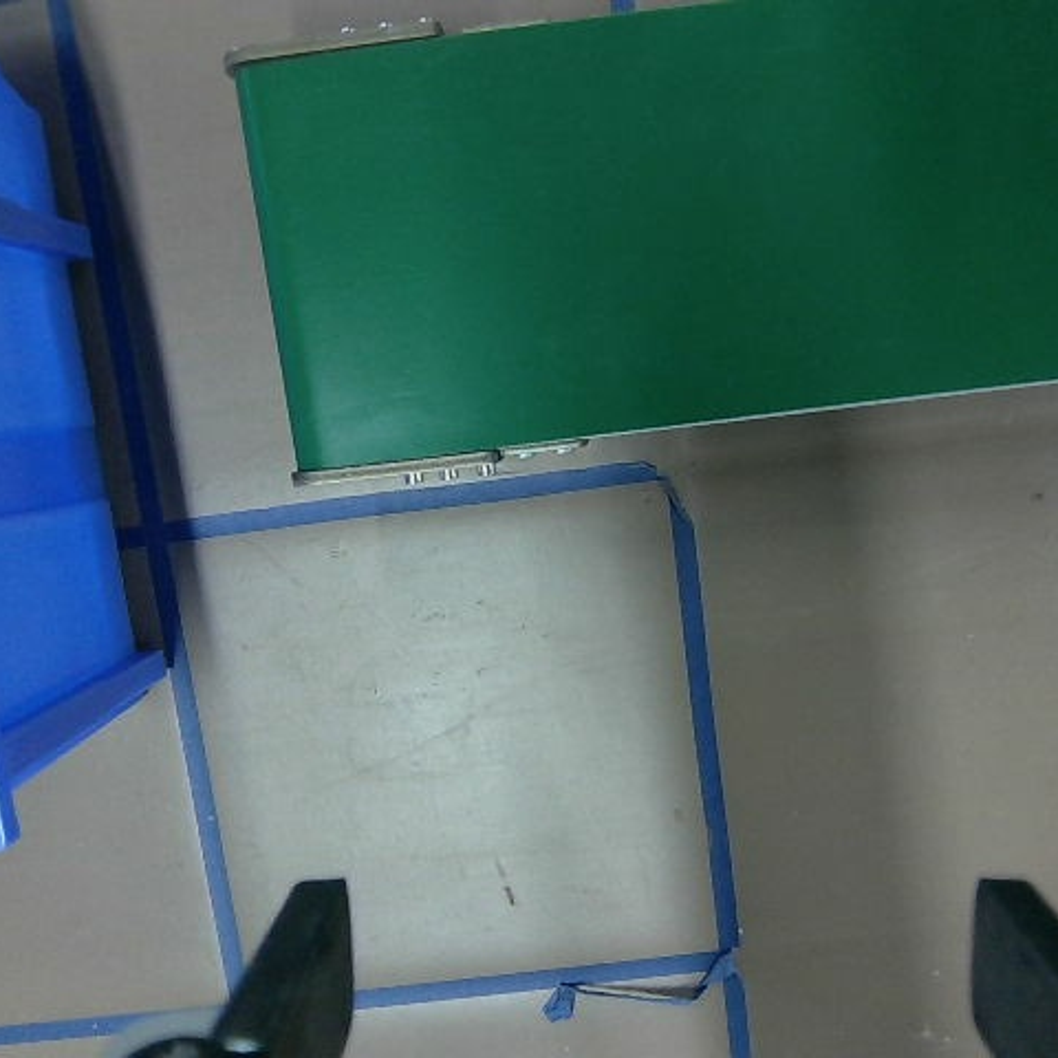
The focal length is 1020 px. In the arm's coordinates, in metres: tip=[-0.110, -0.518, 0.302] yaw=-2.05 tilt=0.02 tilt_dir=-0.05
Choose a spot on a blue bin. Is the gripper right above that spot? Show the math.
Blue bin: at (9, 660)
Where the gripper would land: (631, 596)
Gap right in the picture ~ -0.226 m
Gap up in the picture ~ -0.003 m
Picture right, in the arm's axes = (cos(yaw), sin(yaw)) = (cos(-2.05), sin(-2.05)) = (-0.461, -0.887)
Picture up, in the arm's axes = (-sin(yaw), cos(yaw)) = (0.887, -0.461)
Move = gap right * picture right + gap up * picture up = -0.226 * (-0.461, -0.887) + (-0.003) * (0.887, -0.461) = (0.102, 0.202) m
New position = tip + move = (-0.110, -0.518) + (0.102, 0.202) = (-0.008, -0.316) m
Distance to move = sqrt(0.102**2 + 0.202**2) = 0.226 m
Lined up (within 0.02 m)? 0.226 >= 0.02, so no
